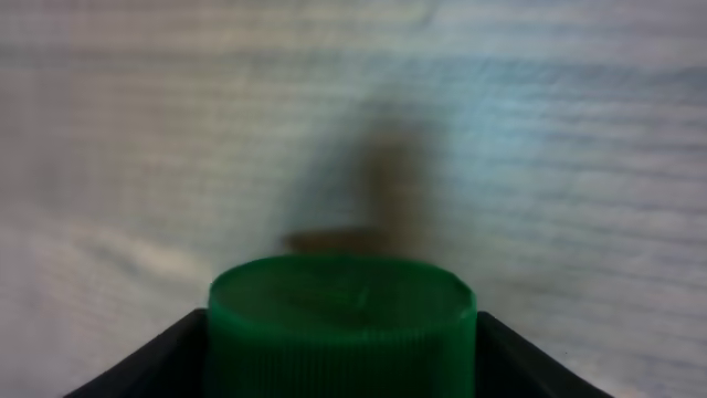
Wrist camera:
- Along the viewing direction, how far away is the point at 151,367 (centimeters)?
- Maybe 6.4 centimeters.
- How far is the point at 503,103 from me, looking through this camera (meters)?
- Estimated at 0.114 meters.
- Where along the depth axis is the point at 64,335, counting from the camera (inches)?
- Roughly 5.7 inches.
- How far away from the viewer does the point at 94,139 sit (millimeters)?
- Somewhere near 135 millimeters.
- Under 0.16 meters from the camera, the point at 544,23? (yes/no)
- yes
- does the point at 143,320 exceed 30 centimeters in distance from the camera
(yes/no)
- no
